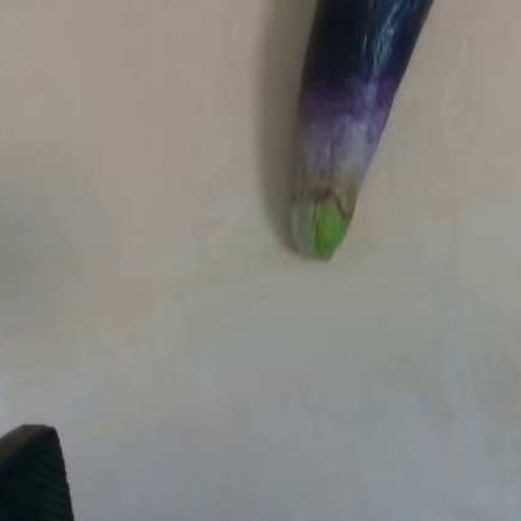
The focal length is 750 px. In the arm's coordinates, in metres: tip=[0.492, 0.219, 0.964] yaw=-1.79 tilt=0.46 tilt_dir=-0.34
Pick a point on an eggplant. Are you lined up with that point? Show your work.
Eggplant: at (363, 39)
Spot straight below the gripper: (331, 380)
Offset right in the image ≈ 0.014 m
Offset up in the image ≈ 0.132 m
Image right, in the arm's axes = (cos(yaw), sin(yaw)) = (cos(-1.79), sin(-1.79)) = (-0.217, -0.976)
Image up, in the arm's axes = (-sin(yaw), cos(yaw)) = (0.976, -0.217)
Move = offset right × image right + offset up × image up = 0.014 × (-0.217, -0.976) + 0.132 × (0.976, -0.217) = (0.126, -0.042) m
Goal = tip + move = (0.492, 0.219) + (0.126, -0.042) = (0.618, 0.177) m
Distance to move = √(0.126² + (-0.042)²) = 0.133 m
Lined up (within 0.02 m)? 0.133 ≥ 0.02, so no
